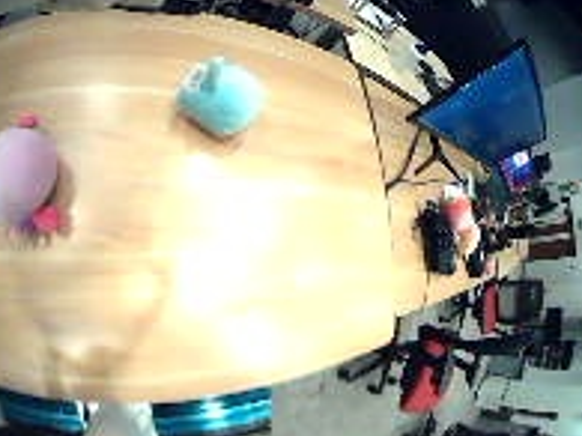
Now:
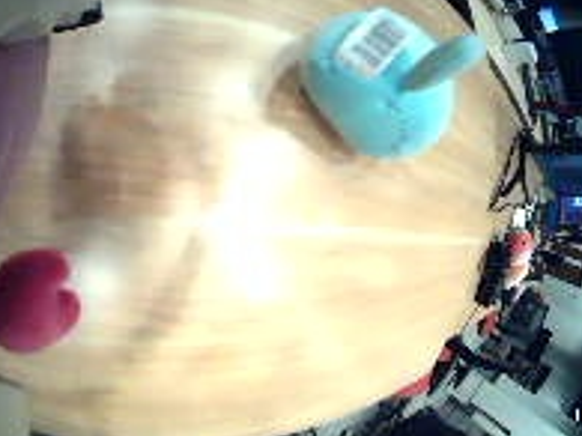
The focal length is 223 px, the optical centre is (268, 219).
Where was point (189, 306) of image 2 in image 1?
[131, 229]
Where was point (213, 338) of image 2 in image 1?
[145, 255]
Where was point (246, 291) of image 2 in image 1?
[165, 220]
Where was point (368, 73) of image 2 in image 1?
[195, 92]
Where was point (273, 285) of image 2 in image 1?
[182, 216]
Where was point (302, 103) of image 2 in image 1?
[190, 121]
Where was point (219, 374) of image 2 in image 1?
[151, 292]
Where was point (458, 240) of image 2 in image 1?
[349, 198]
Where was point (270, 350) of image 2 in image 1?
[187, 271]
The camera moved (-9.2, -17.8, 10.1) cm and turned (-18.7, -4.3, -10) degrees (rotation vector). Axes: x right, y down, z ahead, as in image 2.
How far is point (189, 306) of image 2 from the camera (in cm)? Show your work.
Same point in image 1: (131, 229)
Lens distortion: too large to triangulate
Estimated depth ≈ 17.1 cm
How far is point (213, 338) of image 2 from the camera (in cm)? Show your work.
Same point in image 1: (145, 255)
Lens distortion: too large to triangulate
Estimated depth ≈ 18.4 cm
